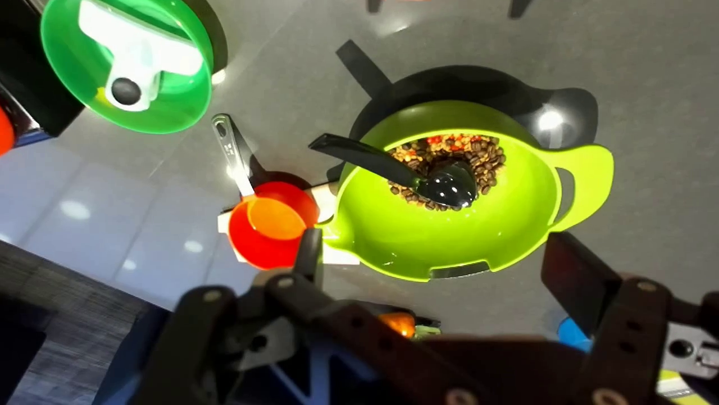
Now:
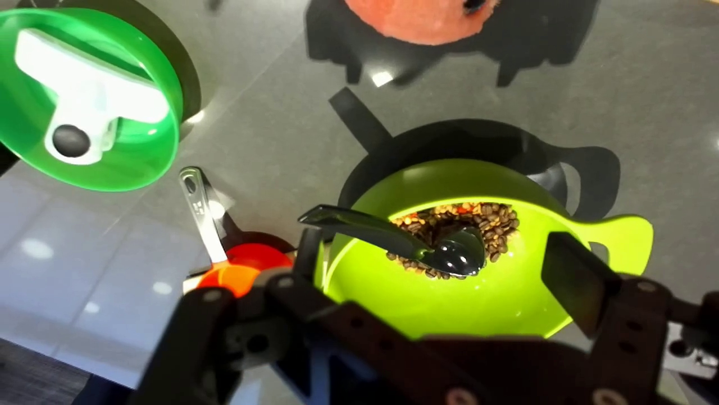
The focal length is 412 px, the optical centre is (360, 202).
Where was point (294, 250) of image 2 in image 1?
[311, 187]
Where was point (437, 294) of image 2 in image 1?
[435, 223]
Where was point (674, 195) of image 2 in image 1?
[649, 132]
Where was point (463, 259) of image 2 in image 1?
[454, 189]
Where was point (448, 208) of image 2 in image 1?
[442, 146]
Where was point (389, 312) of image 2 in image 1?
[393, 239]
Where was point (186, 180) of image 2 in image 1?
[218, 125]
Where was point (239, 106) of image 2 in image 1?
[259, 59]
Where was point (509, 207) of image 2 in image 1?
[496, 144]
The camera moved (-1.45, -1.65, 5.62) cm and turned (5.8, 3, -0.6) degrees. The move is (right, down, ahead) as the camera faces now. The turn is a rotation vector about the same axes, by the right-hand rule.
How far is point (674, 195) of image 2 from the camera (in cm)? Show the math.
Match in image 1: (649, 132)
Lens distortion: small
Corrected for the turn = (649, 132) rotated by (-5.8, -3, 0.6) degrees = (615, 179)
Disparity in x = 615 - 674 = -59 px
Pixels from centre = 615 - 360 = 255 px
Depth = (focal length * move right - pixels from centre * move ahead) / disparity = (412 * (-1.45) - 255 * 5.62) / (-59) = (-597.4 - 1433.1) / (-59) = -2030.5 / (-59) = 34.4 cm
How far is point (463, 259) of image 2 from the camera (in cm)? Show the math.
Match in image 1: (454, 189)
Lens distortion: small
Corrected for the turn = (454, 189) rotated by (-5.8, -3, 0.6) degrees = (432, 232)
Disparity in x = 432 - 463 = -31 px
Pixels from centre = 432 - 360 = 72 px
Depth = (focal length * move right - pixels from centre * move ahead) / disparity = (412 * (-1.45) - 72 * 5.62) / (-31) = (-597.4 - 404.64) / (-31) = -1002.04 / (-31) = 32.3 cm
